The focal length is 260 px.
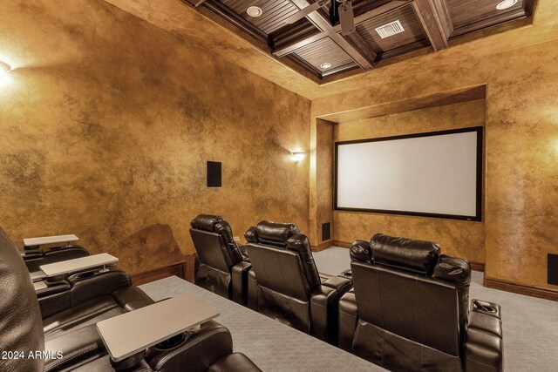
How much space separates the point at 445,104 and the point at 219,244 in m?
4.87

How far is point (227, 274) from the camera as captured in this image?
2.79 m

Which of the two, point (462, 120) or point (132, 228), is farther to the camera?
point (462, 120)

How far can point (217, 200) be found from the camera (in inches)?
160

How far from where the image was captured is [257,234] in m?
2.36

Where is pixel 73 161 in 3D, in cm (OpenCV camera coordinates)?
(-213, -25, 268)

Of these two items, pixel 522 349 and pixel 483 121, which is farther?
pixel 483 121

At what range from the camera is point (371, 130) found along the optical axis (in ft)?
19.1

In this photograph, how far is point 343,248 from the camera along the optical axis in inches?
241

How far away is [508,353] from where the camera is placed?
2.21 meters

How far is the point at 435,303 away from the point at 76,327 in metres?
2.01

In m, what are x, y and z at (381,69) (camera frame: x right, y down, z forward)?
(1.74, -1.99, 4.39)

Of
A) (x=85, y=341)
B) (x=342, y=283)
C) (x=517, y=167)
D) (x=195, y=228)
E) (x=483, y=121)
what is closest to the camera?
(x=85, y=341)

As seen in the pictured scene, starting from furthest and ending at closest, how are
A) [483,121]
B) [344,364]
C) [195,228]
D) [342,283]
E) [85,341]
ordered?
[483,121] > [195,228] > [342,283] > [344,364] > [85,341]

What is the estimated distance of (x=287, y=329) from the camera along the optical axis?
6.66 ft

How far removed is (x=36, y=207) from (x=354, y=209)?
5.46 m

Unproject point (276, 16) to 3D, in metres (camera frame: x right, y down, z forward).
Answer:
(-0.03, -2.18, 3.32)

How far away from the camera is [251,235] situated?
2369mm

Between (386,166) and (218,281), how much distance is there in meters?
4.29

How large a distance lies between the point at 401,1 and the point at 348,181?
3924 millimetres

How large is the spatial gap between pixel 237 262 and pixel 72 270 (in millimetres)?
1437

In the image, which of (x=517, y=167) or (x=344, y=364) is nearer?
(x=344, y=364)

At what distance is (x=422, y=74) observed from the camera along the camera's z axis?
4.43 metres
